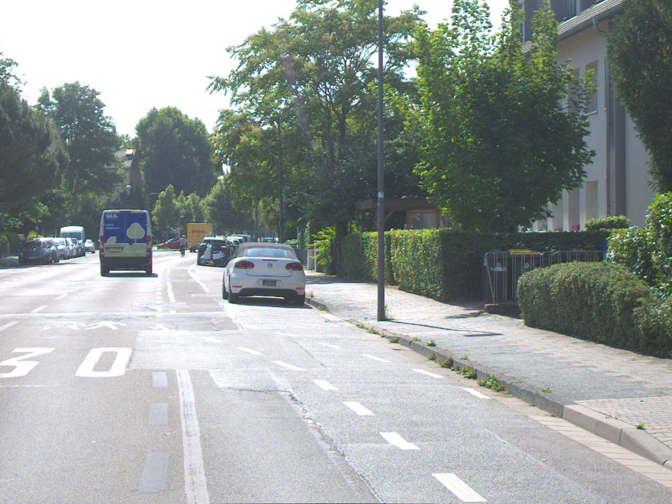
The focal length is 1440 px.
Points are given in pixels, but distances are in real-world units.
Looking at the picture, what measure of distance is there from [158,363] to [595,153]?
21999mm

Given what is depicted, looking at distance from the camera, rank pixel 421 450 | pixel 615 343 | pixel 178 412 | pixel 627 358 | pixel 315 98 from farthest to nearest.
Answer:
pixel 315 98
pixel 615 343
pixel 627 358
pixel 178 412
pixel 421 450

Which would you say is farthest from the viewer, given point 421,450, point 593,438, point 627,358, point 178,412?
point 627,358

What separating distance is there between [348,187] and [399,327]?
23778 mm

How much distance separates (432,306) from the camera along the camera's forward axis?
30.5 metres

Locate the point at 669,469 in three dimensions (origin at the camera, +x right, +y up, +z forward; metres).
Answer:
(2.35, -1.53, 10.20)

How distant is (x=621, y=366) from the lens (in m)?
16.6

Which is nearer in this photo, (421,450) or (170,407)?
(421,450)

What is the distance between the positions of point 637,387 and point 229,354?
6532mm

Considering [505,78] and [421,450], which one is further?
[505,78]

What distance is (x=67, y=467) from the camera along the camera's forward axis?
9.92 m

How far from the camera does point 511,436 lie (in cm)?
1184

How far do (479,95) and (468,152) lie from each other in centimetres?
123

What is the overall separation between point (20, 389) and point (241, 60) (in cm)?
3877

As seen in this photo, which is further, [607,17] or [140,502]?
[607,17]

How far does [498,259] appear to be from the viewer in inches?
1156

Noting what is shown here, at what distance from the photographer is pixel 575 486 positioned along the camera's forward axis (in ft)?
30.8

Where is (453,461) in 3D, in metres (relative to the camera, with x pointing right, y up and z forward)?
(0.84, -1.49, 10.31)

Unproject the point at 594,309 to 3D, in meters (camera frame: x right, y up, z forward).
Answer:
(3.51, -0.77, 19.58)

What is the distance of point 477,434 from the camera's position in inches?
465

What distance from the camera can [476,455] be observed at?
1067 centimetres

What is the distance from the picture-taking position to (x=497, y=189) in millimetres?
30095

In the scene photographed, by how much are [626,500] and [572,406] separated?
4359mm
